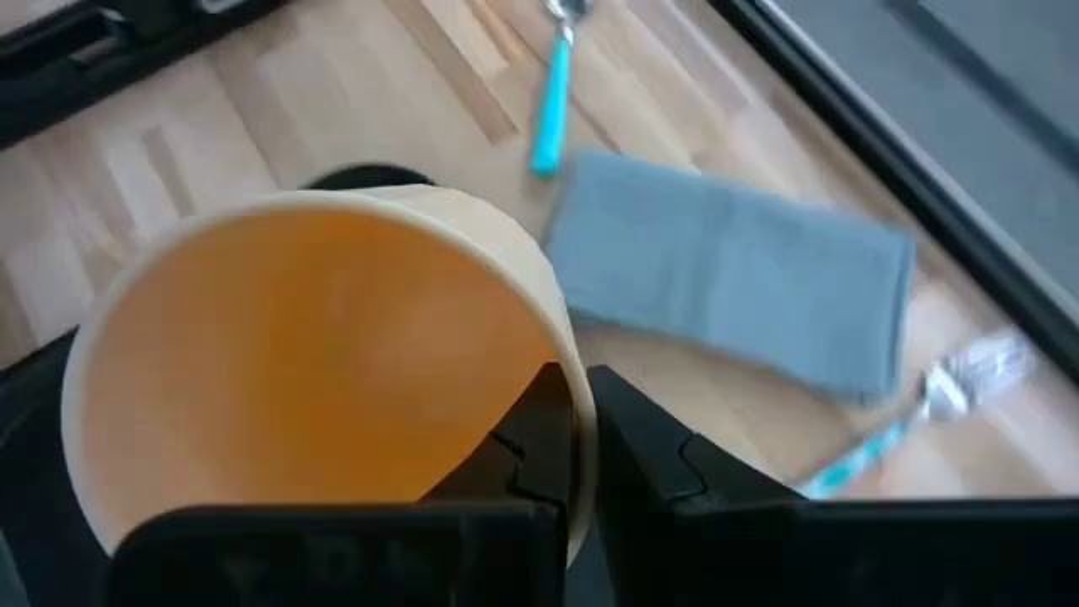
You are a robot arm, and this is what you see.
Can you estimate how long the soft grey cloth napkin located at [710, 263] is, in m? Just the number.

0.226

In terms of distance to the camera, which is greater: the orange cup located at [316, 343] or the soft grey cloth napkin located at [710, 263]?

soft grey cloth napkin

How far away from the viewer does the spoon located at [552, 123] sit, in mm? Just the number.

388

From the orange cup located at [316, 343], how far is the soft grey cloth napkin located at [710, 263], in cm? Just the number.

27.5

